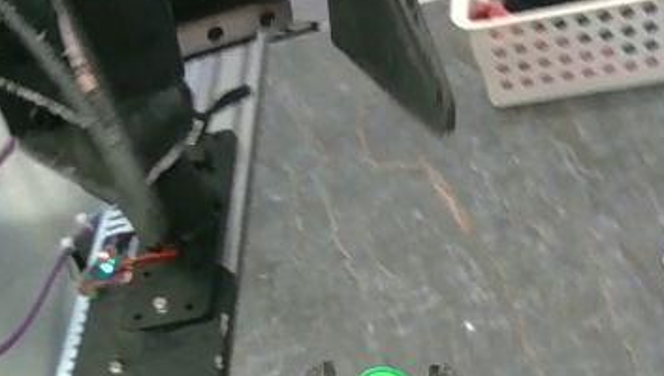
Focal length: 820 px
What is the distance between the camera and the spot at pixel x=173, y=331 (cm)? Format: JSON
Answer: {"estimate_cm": 56.9}
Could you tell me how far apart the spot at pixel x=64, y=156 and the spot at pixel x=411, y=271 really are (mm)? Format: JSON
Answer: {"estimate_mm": 328}
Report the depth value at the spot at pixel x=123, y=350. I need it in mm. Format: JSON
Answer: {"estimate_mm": 572}
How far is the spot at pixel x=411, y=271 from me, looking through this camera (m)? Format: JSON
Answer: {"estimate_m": 0.543}
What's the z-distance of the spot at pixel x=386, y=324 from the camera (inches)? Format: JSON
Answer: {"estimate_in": 20.4}
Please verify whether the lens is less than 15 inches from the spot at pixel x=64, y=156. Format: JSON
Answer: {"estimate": true}
